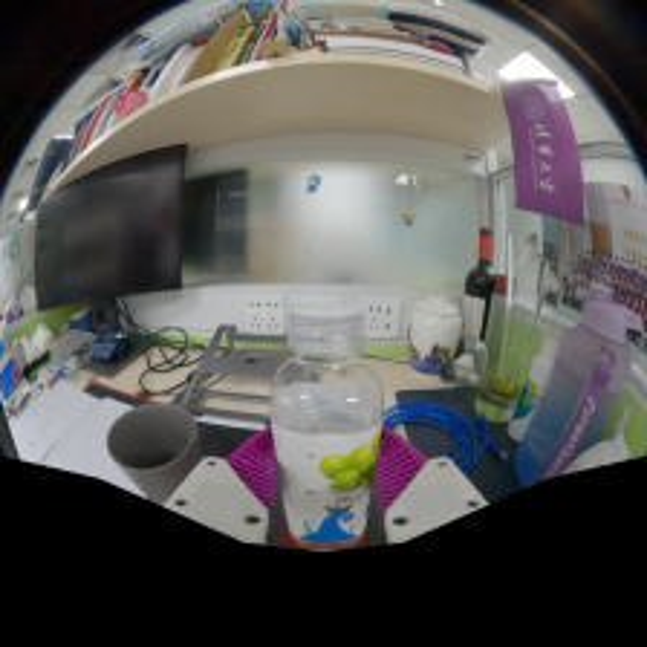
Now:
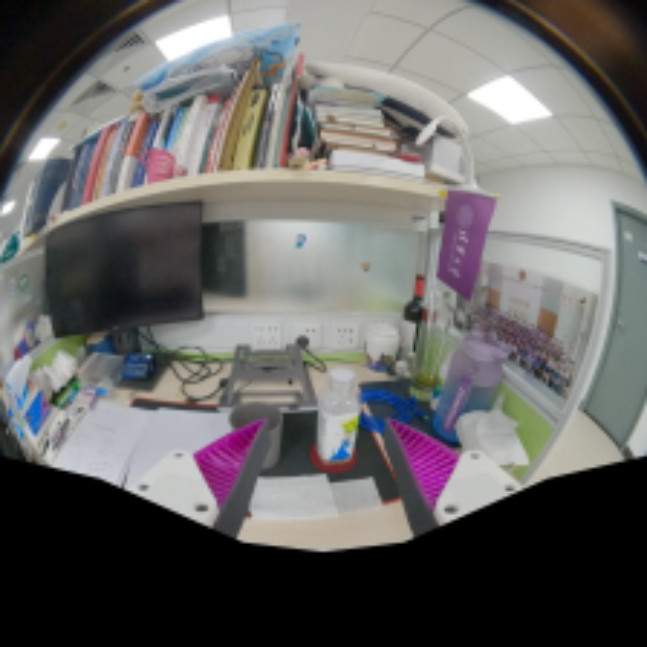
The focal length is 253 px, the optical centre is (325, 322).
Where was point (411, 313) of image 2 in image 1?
[477, 285]
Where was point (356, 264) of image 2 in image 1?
[394, 216]
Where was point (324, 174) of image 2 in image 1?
[316, 56]
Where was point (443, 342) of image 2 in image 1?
[529, 326]
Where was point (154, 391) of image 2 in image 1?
[114, 378]
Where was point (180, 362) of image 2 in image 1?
[159, 347]
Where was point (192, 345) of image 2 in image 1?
[174, 326]
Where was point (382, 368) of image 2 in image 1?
[434, 368]
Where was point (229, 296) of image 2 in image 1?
[219, 261]
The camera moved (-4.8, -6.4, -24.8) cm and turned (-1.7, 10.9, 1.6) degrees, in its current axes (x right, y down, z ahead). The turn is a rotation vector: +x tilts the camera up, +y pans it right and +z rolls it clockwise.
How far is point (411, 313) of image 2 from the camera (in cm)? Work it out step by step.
Match in image 1: (477, 285)
Lens distortion: too large to triangulate
Depth ≈ 69.6 cm
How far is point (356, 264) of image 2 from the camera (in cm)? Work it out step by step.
Match in image 1: (394, 216)
Lens distortion: too large to triangulate
Depth ≈ 71.9 cm
